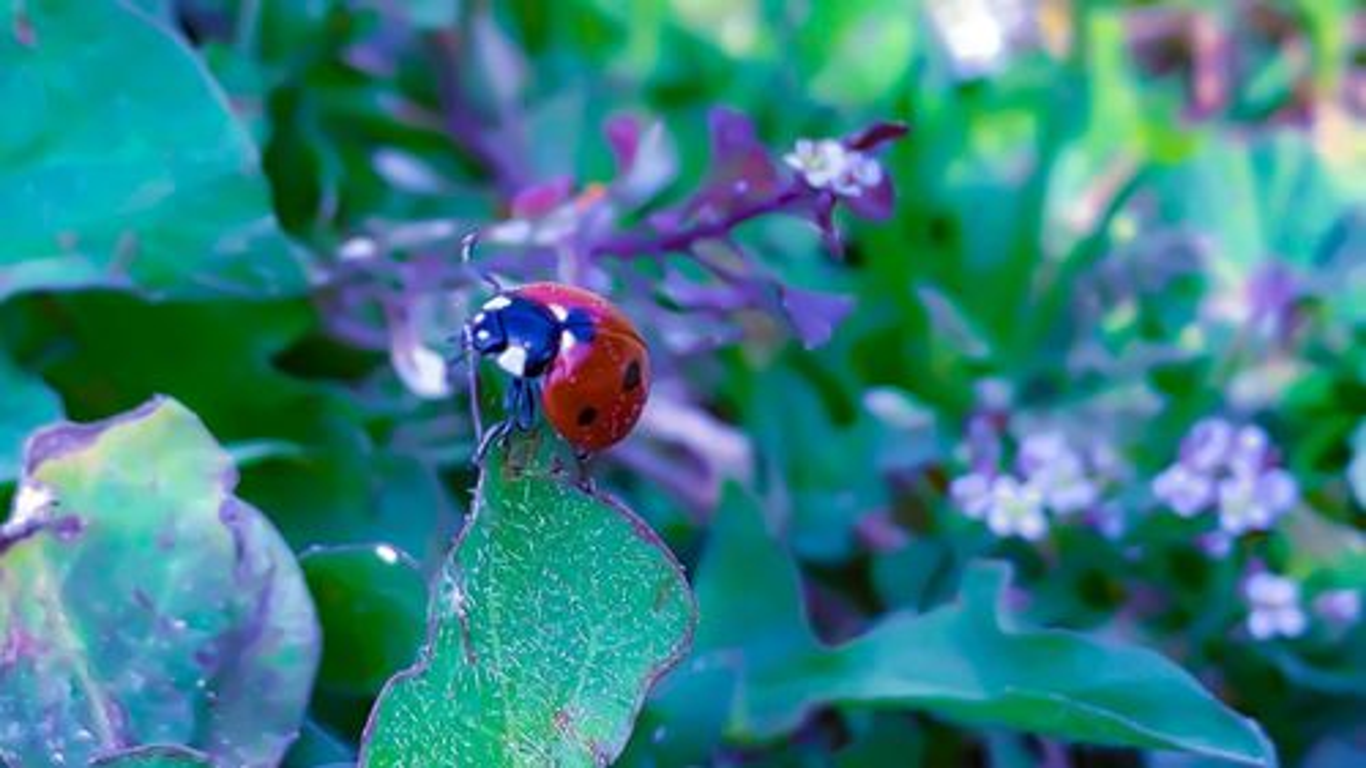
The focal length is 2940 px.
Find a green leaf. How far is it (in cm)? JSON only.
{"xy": [943, 665], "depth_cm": 12.7}
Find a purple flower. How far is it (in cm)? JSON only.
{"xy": [1228, 476], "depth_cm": 13.9}
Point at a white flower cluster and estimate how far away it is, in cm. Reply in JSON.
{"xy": [1031, 487], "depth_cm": 14.0}
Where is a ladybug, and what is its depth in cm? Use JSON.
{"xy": [564, 362], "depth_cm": 11.1}
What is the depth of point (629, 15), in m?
0.173
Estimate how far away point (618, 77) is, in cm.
17.2
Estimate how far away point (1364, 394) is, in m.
0.149
